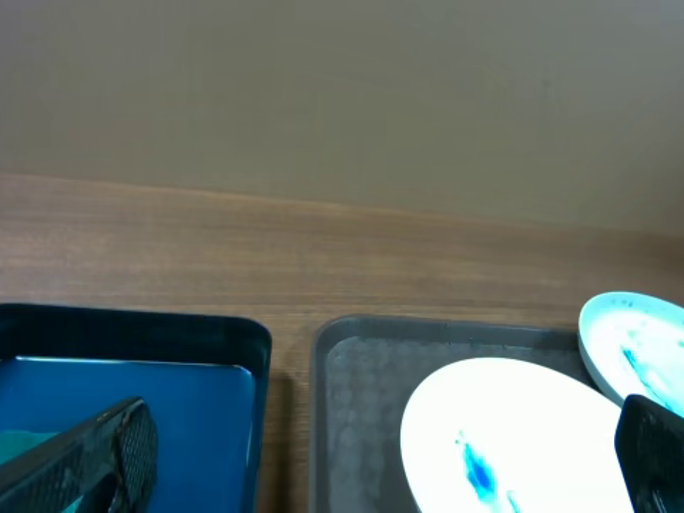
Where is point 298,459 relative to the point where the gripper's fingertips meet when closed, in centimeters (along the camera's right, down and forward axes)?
(-3.4, 8.9, 18.8)

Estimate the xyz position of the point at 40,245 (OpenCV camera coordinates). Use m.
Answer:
(-0.271, -0.010, 0.444)

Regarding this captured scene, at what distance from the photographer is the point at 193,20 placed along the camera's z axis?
0.497 metres

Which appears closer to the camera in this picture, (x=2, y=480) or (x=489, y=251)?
(x=2, y=480)

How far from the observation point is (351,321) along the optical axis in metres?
0.386

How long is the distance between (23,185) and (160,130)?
156 millimetres

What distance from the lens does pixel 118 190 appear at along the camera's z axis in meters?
0.564

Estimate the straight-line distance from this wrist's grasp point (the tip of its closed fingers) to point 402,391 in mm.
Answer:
256

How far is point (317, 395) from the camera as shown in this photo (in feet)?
1.057

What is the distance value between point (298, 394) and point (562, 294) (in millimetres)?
332

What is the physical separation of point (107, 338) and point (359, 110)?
38.0cm

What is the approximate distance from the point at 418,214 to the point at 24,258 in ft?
1.434

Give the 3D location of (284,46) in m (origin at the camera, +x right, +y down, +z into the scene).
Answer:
(-0.062, -0.232, 0.518)

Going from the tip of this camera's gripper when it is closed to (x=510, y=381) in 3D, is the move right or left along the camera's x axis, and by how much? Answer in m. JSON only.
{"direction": "right", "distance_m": 0.119}

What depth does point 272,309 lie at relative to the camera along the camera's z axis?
40.8 cm

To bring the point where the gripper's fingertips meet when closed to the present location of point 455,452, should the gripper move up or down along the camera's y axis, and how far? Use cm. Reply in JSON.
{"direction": "down", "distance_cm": 9.4}

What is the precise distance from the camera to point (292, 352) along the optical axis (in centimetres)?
36.4

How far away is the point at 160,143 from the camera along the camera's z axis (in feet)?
1.843

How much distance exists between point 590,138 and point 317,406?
0.542 metres

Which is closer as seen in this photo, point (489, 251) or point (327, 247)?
point (327, 247)

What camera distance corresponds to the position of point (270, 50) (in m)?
0.519

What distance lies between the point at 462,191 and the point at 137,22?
1.415 ft

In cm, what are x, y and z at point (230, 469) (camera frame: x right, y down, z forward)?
(-6.3, 12.2, 27.0)

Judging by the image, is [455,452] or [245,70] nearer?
[455,452]

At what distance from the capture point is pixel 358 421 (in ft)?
1.022

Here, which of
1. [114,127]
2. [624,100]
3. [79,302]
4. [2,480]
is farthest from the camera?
[624,100]

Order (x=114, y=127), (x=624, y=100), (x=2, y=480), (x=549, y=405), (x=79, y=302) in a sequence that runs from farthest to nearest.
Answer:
(x=624, y=100)
(x=114, y=127)
(x=79, y=302)
(x=549, y=405)
(x=2, y=480)
